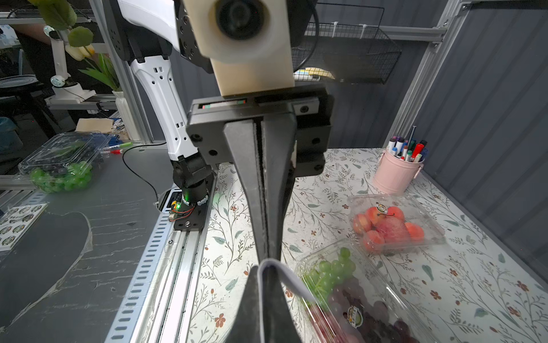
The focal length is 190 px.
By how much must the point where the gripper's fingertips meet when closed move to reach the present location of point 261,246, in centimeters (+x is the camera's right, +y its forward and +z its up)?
(-0.3, -0.3, 1.6)

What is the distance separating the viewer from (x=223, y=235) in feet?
1.513

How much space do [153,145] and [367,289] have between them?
0.788m

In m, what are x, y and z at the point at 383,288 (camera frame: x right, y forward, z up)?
(0.234, 0.379, -0.221)

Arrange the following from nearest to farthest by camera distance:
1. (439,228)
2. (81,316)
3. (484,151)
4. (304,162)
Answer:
(304,162) → (81,316) → (439,228) → (484,151)

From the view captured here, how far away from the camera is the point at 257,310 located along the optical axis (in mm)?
66

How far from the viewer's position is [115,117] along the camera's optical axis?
93.9 centimetres

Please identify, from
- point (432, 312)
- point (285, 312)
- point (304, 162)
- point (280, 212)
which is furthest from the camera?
point (432, 312)

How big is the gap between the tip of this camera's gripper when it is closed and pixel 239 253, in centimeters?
36.0

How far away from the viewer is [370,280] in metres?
0.390

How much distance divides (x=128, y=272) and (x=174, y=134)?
27.6 centimetres

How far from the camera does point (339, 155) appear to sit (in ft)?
2.419

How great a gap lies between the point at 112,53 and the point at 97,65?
0.102m

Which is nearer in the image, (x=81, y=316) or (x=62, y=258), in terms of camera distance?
(x=81, y=316)

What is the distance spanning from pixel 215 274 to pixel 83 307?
0.228m

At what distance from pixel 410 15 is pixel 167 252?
2.993 ft

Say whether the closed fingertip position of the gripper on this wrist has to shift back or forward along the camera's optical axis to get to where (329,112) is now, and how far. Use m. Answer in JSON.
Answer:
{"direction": "forward", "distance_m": 0.038}

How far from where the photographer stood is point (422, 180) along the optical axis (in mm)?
633

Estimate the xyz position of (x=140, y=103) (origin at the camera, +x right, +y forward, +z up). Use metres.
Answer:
(-0.455, 0.701, 0.221)

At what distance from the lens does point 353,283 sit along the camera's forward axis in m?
0.348

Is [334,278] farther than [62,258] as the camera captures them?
No

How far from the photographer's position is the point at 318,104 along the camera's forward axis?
0.423ft

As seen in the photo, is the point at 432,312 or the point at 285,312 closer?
the point at 285,312

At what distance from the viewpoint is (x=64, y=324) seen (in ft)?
1.050

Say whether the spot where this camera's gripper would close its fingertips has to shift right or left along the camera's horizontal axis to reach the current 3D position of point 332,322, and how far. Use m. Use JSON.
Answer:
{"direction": "right", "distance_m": 0.102}

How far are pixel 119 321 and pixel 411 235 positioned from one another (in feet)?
1.900

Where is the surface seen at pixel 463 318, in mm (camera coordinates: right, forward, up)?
(355, 344, -251)
